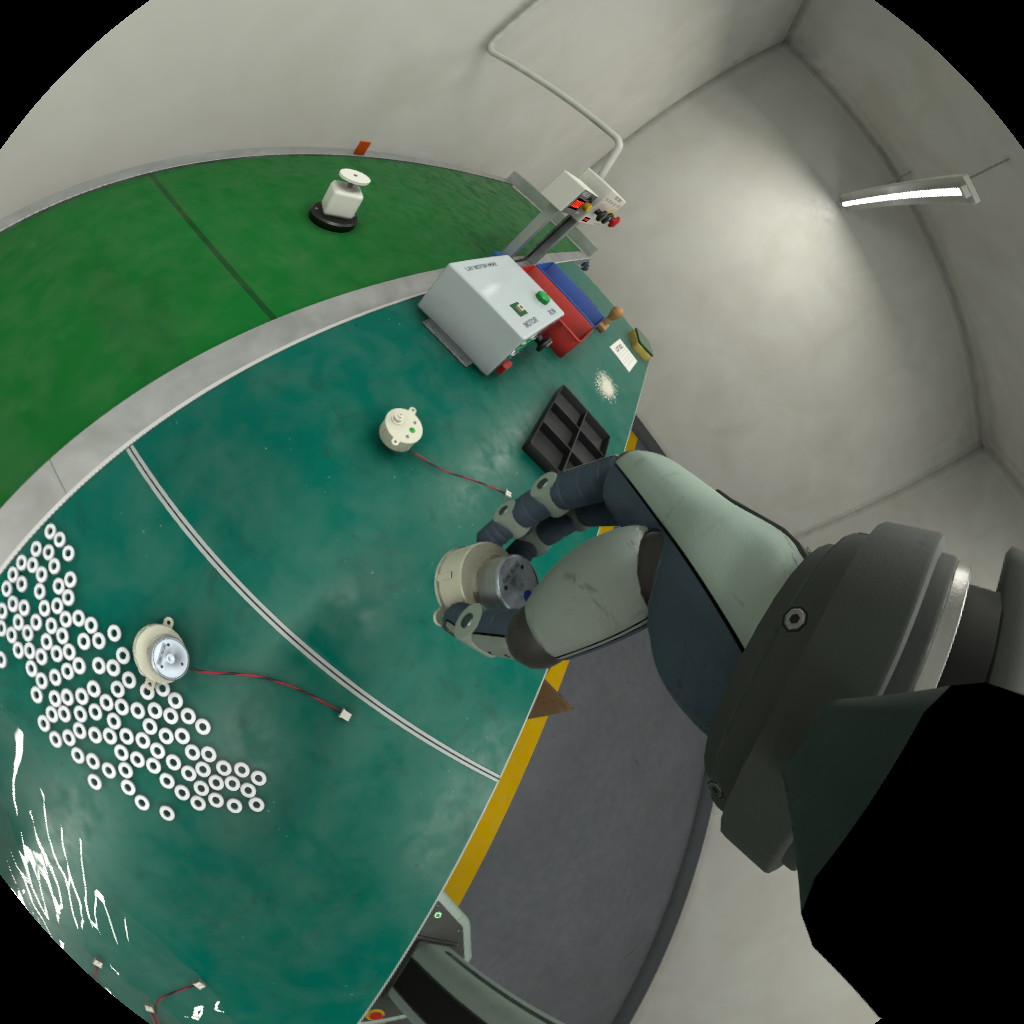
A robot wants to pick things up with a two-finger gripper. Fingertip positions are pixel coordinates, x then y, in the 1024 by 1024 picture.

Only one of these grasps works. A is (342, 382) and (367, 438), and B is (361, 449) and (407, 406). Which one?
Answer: B

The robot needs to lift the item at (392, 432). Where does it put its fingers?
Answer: [[362, 417], [426, 455]]

